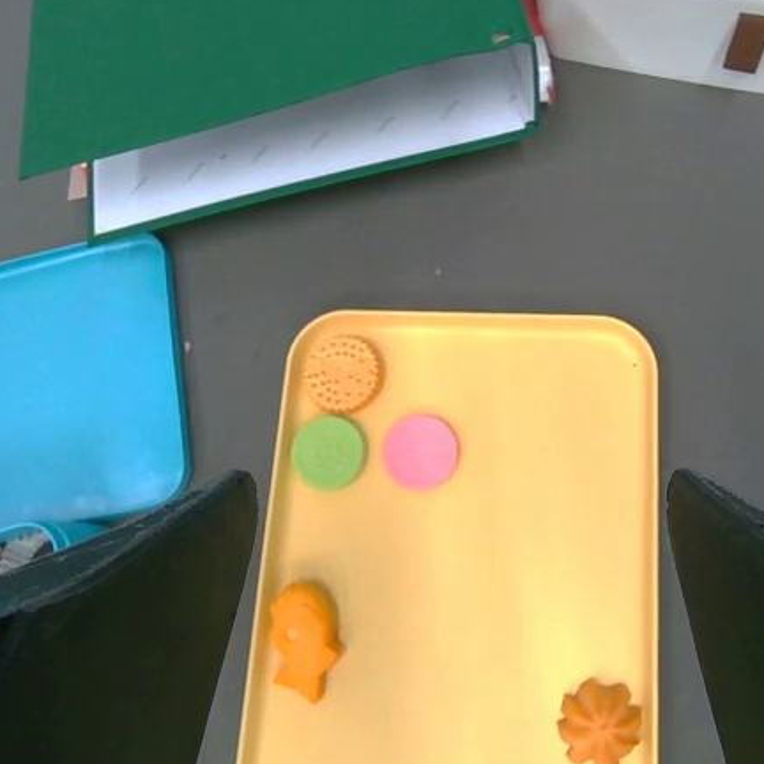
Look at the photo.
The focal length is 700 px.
<question>Sliding the blue lid straight sideways out of the frame, which way is the shorter trip, left or right?</question>
<answer>left</answer>
<question>If you swept your gaze across the photo from one side edge to the other, which edge, right or left, should you start from to reach the blue lid as late as possible?</question>
<answer>right</answer>
